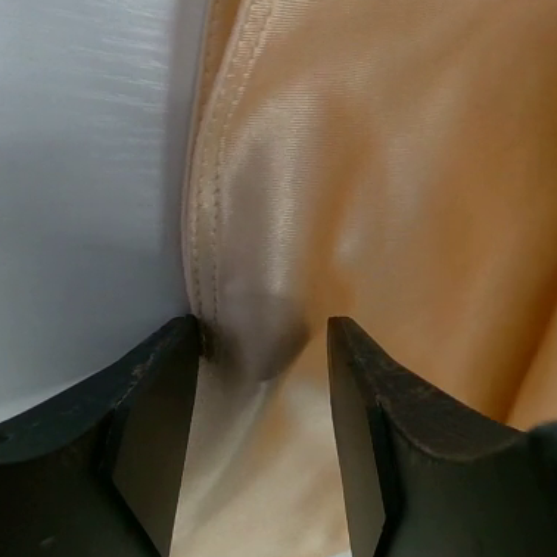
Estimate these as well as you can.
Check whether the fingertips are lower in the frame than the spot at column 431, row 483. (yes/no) No.
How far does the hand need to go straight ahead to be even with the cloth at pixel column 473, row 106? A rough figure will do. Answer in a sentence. For the fingertips to be even with the cloth at pixel column 473, row 106, the arm must advance 0.05 m.
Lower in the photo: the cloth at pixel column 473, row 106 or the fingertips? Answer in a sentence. The fingertips are lower in the photo.
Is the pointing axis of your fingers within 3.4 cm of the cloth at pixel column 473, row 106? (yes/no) No
